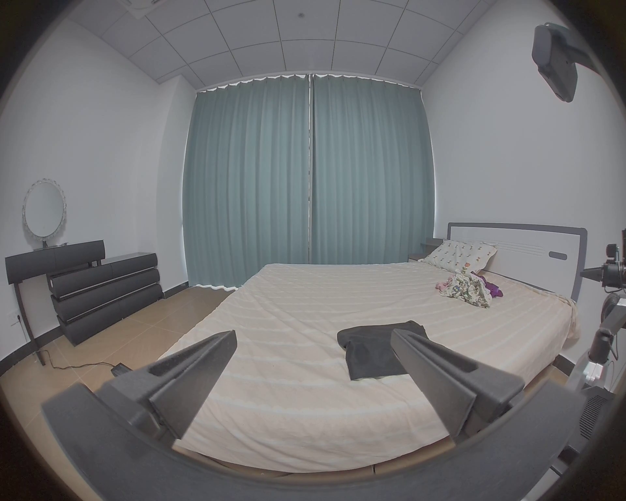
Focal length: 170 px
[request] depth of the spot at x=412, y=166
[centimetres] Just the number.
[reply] 183
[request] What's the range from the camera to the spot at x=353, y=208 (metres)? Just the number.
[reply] 1.91
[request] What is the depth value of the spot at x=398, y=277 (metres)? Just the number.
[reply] 1.19
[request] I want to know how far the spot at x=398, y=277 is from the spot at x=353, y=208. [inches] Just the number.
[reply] 40
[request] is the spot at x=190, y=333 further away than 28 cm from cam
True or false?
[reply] True.
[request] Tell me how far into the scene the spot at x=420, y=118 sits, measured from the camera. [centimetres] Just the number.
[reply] 171
